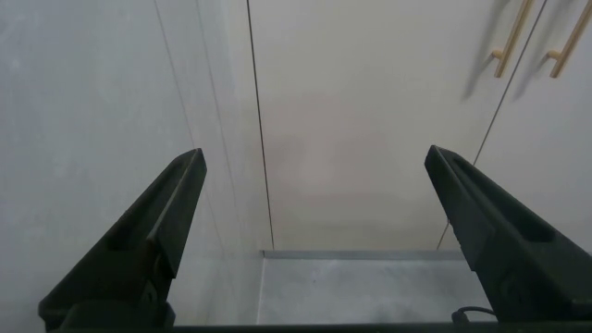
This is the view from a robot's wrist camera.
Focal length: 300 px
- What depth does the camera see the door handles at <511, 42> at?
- Somewhere near 40.5 centimetres.
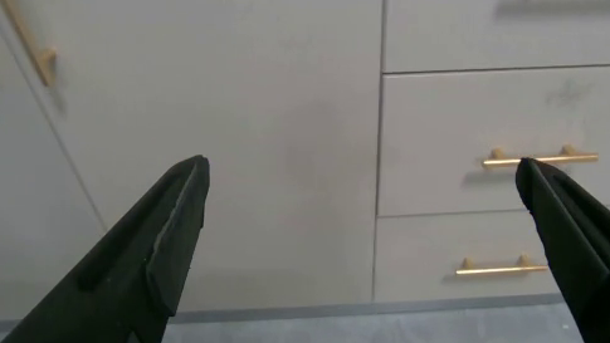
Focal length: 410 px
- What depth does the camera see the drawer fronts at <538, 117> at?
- Somewhere near 47.3 centimetres.
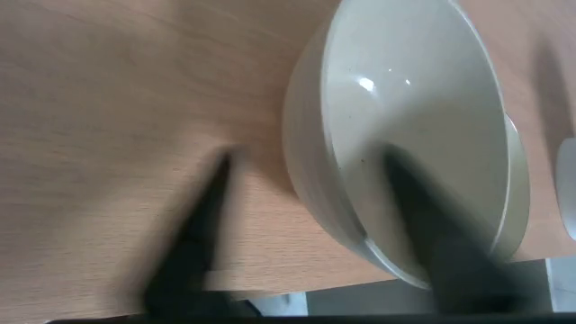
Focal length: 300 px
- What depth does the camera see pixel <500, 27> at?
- Somewhere near 38.5 centimetres.
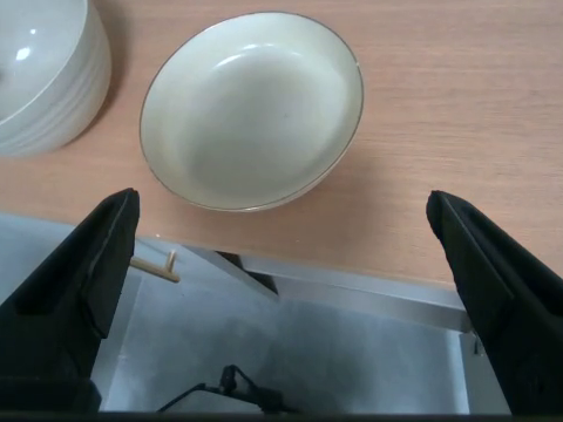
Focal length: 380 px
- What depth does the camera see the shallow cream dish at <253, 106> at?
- Somewhere near 28.9 centimetres.
